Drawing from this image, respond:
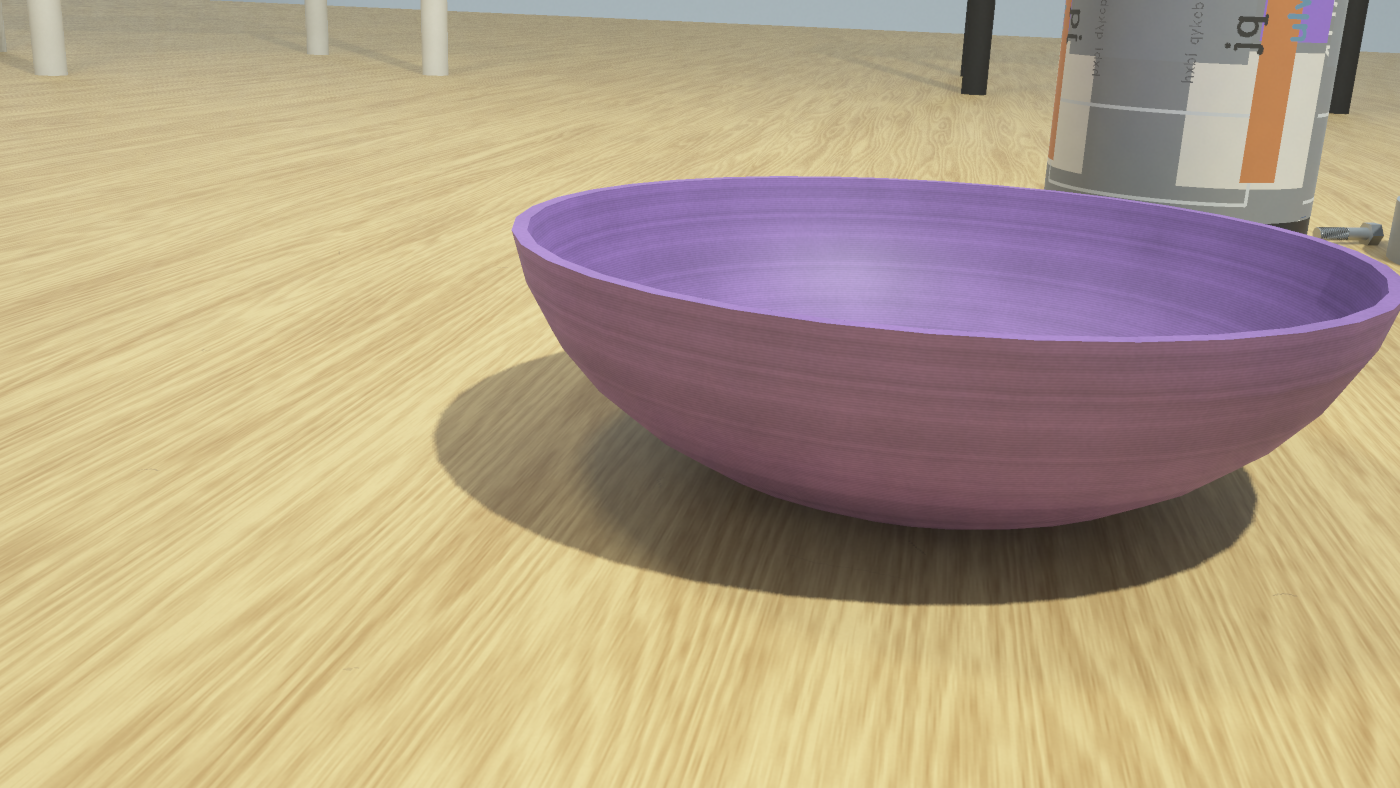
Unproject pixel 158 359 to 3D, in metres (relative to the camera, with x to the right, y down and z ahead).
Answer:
(-0.138, -0.009, 0.334)

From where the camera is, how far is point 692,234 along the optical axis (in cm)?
33.0

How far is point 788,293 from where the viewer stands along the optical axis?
0.34 metres

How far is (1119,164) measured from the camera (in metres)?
0.36

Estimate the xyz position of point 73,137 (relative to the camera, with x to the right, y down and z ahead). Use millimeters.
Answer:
(-367, -150, 768)

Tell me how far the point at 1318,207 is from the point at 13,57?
1.33 meters

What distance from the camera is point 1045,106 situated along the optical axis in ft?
4.35

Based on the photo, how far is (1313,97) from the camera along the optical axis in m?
0.36

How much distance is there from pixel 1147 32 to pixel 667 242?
0.474 ft

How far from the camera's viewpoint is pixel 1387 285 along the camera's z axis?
0.772ft

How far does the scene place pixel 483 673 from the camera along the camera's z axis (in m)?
0.19

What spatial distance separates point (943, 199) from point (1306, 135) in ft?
0.34

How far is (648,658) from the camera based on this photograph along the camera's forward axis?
19.4 centimetres

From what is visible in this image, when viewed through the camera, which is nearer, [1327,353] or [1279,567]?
[1327,353]

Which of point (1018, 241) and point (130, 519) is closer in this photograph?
point (130, 519)

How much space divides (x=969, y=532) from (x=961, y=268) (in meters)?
0.12

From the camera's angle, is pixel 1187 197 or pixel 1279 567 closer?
pixel 1279 567
